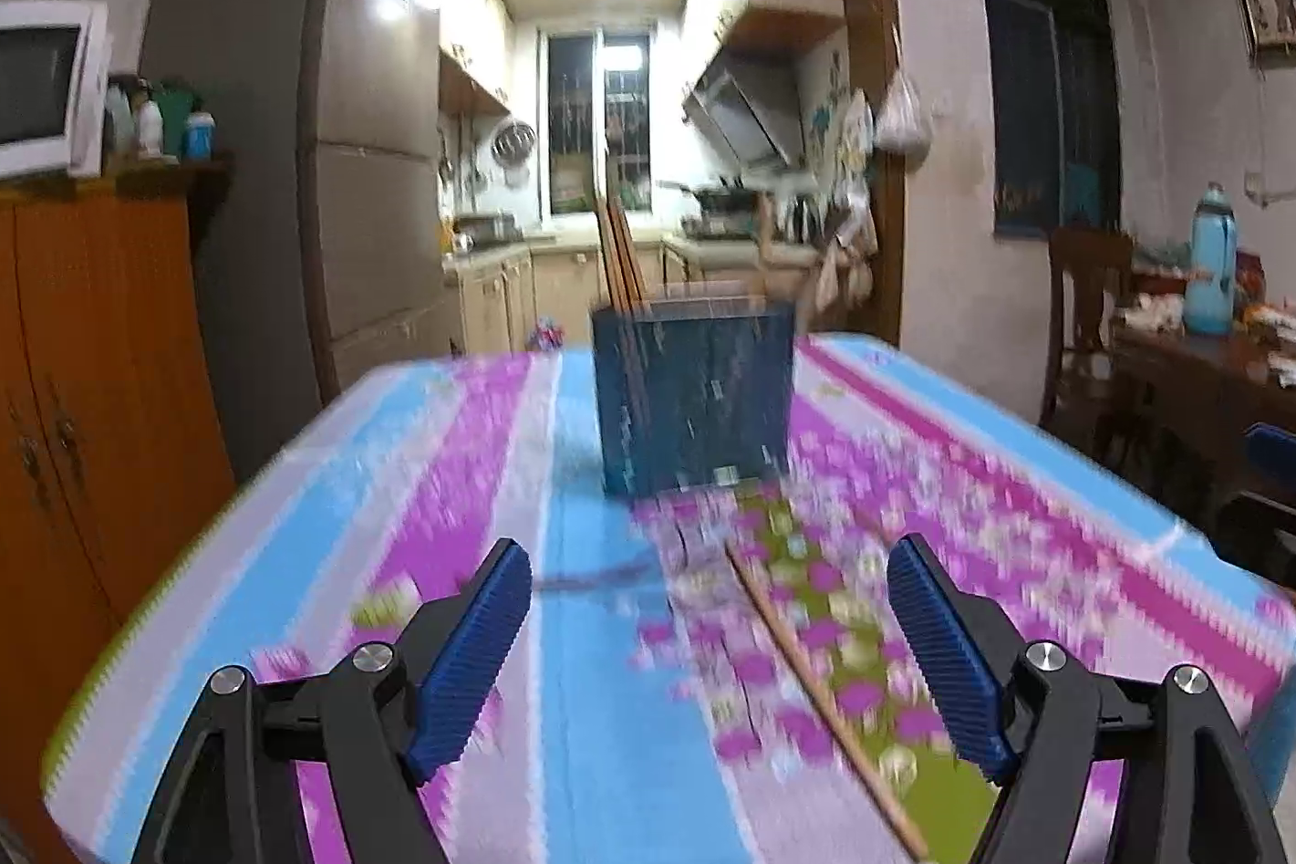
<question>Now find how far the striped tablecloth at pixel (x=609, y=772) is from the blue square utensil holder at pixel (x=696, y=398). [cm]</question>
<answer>Approximately 24.8 cm.</answer>
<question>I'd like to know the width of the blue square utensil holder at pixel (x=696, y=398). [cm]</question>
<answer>Approximately 14.1 cm.</answer>
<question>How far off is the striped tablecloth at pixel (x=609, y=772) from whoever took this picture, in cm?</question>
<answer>Approximately 18.8 cm.</answer>
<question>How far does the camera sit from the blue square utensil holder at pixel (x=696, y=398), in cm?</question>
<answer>Approximately 38.3 cm.</answer>
